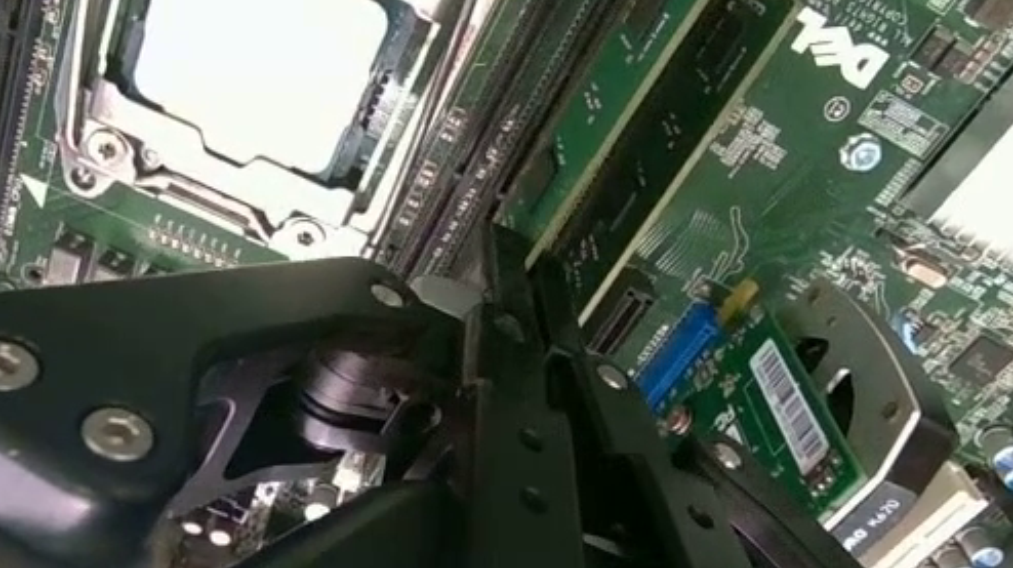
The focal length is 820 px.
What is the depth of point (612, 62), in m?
0.156
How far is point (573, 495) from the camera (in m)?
0.090
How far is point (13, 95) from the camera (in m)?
0.172
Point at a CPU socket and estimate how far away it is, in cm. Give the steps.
Pixel: (284, 19)
Edge pixels: (74, 19), (464, 60)
Apparent span = √((464 − 74)² + (60 − 19)²) = 392 px
Physical span ≈ 7.8 cm
Distance = focal length × physical span / apparent span = 820 × 7.8 / 392 = 16.3 cm
